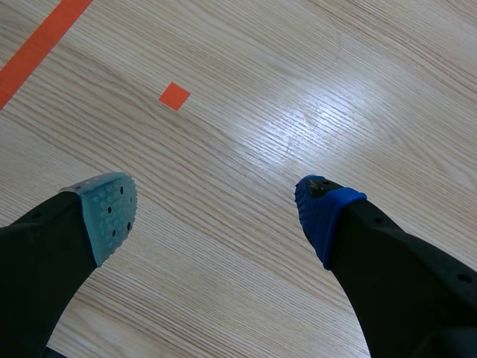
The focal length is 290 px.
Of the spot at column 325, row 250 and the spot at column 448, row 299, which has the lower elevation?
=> spot at column 325, row 250
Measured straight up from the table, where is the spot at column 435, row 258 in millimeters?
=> 182
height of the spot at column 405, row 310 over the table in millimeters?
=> 175
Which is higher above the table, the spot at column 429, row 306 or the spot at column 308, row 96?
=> spot at column 429, row 306
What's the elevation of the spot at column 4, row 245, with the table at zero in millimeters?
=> 167
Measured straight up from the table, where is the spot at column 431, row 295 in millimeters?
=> 184
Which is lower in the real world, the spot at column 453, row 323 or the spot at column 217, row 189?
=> spot at column 217, row 189
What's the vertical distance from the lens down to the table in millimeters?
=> 244
